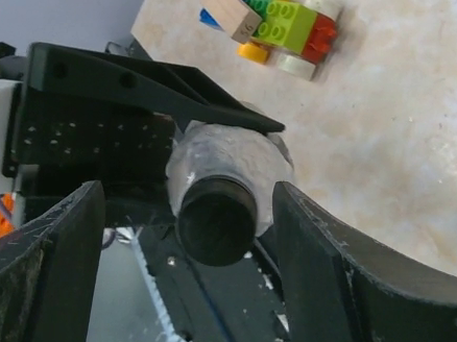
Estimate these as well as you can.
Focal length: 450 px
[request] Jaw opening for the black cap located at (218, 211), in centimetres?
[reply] 2.8 cm
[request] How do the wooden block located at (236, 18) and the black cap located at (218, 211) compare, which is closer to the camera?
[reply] the black cap
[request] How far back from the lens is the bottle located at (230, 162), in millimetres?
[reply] 187 mm
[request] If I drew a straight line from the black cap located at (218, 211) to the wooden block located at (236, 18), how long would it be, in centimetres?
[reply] 21.2 cm
